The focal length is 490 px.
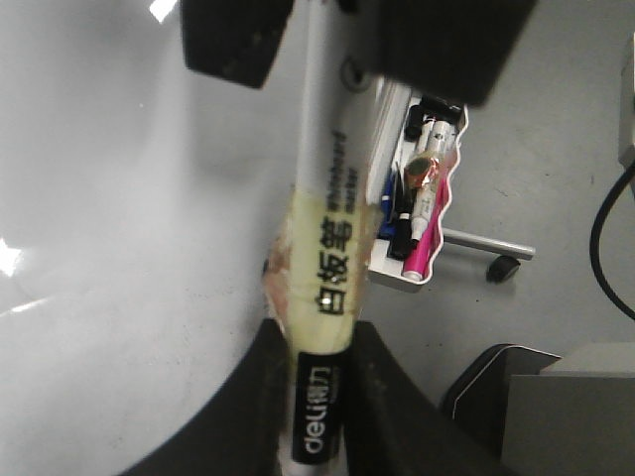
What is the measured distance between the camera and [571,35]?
1.34 metres

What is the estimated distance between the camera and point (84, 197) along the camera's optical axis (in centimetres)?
15.8

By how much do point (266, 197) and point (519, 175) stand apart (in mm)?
1107

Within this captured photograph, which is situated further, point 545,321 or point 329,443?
point 545,321

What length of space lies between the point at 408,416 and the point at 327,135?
0.05m

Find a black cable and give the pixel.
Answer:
(595, 240)

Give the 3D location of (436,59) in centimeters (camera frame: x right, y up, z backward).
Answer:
(1.6, 2.2, -6.7)

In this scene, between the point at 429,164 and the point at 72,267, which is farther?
the point at 429,164

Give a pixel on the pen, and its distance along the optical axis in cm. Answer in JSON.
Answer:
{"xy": [327, 198], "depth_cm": 9.0}

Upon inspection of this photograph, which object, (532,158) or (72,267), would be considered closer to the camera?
(72,267)

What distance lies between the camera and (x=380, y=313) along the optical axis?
3.394 ft

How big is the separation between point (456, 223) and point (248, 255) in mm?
996

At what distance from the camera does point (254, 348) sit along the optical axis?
0.10 m

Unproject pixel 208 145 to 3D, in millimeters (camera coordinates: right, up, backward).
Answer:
(-42, 28, -189)

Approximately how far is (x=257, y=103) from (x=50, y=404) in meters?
0.13

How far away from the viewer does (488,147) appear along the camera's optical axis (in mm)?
1215

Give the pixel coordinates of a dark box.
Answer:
(536, 398)

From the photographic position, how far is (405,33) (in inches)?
2.66

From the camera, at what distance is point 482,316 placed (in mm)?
1047

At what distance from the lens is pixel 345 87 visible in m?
0.08
